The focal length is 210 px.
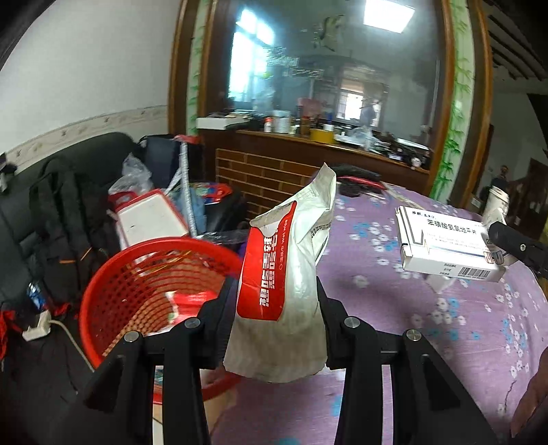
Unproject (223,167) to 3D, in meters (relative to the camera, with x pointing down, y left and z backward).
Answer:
(-0.335, 0.270, -1.113)

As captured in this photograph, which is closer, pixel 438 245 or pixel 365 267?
pixel 438 245

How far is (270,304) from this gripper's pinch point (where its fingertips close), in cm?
4.0

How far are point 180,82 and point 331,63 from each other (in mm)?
900

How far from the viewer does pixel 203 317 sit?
0.081 metres

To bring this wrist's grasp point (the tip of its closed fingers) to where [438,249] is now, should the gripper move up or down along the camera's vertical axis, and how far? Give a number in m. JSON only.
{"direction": "up", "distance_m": 0.020}

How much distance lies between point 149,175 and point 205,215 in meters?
0.340

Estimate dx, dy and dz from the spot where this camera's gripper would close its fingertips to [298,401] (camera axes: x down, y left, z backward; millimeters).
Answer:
(122, -23, -11)

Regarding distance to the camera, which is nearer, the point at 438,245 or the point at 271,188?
the point at 438,245

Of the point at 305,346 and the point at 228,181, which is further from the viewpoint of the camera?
the point at 228,181

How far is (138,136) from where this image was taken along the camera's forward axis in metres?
1.114

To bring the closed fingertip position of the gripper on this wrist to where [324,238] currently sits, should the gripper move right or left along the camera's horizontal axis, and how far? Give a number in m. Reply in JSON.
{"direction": "right", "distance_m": 0.029}

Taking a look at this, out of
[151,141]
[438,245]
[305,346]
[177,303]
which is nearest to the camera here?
[305,346]

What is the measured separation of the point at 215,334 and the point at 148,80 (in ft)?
5.305

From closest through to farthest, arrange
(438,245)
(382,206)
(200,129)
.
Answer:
(438,245), (382,206), (200,129)

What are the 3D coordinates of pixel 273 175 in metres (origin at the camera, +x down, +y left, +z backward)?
(-0.255, -0.005, -1.001)

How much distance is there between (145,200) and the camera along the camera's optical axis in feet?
2.397

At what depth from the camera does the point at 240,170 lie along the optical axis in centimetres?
107.4

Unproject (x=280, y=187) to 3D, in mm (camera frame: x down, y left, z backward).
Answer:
(-199, -37, -1016)

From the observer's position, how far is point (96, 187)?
510mm

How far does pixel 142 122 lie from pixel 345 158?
4.258 ft

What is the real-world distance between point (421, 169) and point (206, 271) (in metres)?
0.980

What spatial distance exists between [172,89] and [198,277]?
4.154 ft

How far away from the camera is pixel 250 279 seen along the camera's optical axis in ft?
0.328

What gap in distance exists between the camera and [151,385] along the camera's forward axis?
5.2 cm

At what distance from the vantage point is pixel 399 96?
0.757 metres

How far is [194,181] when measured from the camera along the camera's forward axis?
1083 mm
